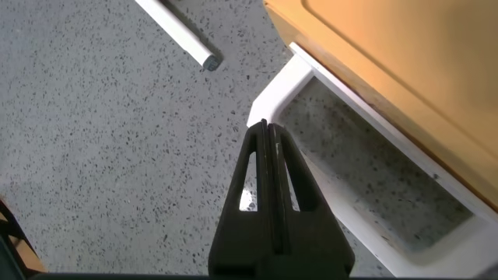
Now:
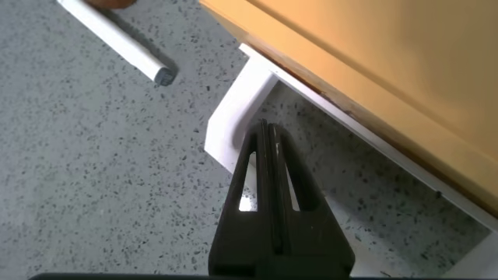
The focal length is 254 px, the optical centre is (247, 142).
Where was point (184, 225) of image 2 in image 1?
[211, 192]
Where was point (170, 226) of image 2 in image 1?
[200, 193]
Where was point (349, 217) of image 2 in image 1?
[358, 198]
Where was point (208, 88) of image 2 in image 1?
[248, 77]
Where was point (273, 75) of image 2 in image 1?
[312, 70]
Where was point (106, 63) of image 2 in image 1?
[158, 45]
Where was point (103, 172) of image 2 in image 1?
[144, 140]
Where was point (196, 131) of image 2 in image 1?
[233, 112]
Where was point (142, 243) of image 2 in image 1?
[172, 205]
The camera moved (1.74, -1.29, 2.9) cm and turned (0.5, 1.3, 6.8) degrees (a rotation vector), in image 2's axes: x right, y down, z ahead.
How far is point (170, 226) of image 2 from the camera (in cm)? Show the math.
Match in image 1: (200, 193)
Lens distortion: small
Corrected for the turn = (200, 193) rotated by (-0.5, -1.3, -6.8) degrees = (200, 201)
Parallax in x = 200 - 170 = 30 px
Pixels from centre = 200 - 247 = -47 px
Depth = (focal length · move right - pixels from centre · move ahead) / parallax = (254 · 1.74 - (-47) · 2.9) / 30 = (441.96 - (-136.3)) / 30 = 578.26 / 30 = 19.3 cm
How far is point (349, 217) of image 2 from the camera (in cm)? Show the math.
Match in image 1: (358, 198)
Lens distortion: small
Corrected for the turn = (358, 198) rotated by (-0.5, -1.3, -6.8) degrees = (357, 187)
Parallax in y = 187 - 217 = -30 px
Pixels from centre = 187 - 142 = 45 px
Depth = (focal length · move down - pixels from centre · move ahead) / parallax = (254 · (-1.29) - 45 · 2.9) / (-30) = (-327.66 - 130.5) / (-30) = -458.16 / (-30) = 15.3 cm
